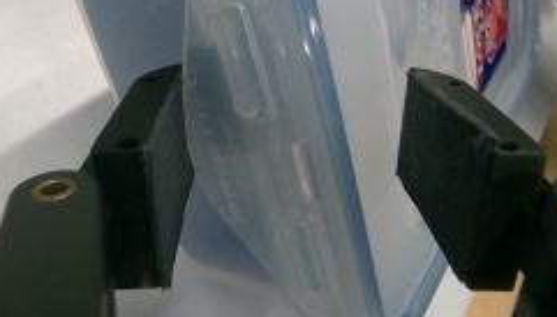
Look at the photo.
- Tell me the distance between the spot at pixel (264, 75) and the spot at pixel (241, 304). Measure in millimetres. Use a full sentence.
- Between the spot at pixel (264, 75) and the spot at pixel (241, 304), the distance is 83 mm.
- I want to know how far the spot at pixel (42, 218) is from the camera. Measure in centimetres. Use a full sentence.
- In camera coordinates, the spot at pixel (42, 218) has a depth of 7.0 cm.
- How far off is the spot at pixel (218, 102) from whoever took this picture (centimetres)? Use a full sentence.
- The camera sees the spot at pixel (218, 102) at a depth of 11.5 cm.
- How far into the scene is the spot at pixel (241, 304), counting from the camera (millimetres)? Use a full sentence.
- The depth of the spot at pixel (241, 304) is 158 mm.
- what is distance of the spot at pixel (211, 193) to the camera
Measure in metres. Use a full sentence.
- From the lens, the spot at pixel (211, 193) is about 0.133 m away.
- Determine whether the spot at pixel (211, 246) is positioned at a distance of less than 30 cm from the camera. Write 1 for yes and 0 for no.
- 1
